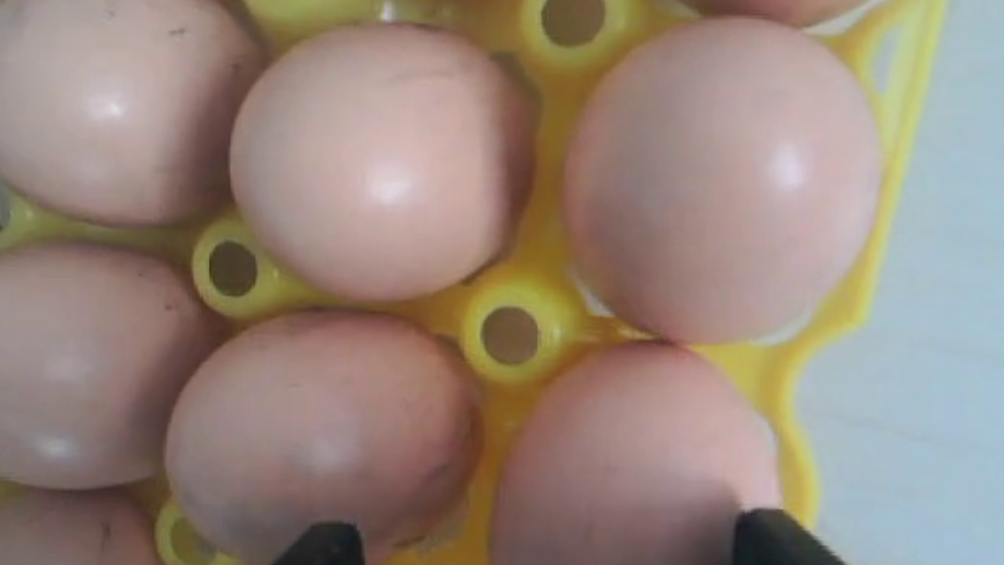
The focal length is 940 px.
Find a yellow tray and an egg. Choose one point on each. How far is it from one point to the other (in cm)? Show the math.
Yellow tray: at (523, 321), depth ≈ 14.0 cm
Egg: at (722, 168), depth ≈ 11.3 cm
Gap in the image plane ≈ 3.0 cm
Depth gap = 14.0 - 11.3 = 2.7 cm
Total distance = √(gap in the image plane² + depth gap²) = √(3.0² + 2.7²) = 4.0 cm
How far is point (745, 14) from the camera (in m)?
0.126
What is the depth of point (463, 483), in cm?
13.9
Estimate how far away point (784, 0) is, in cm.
12.4
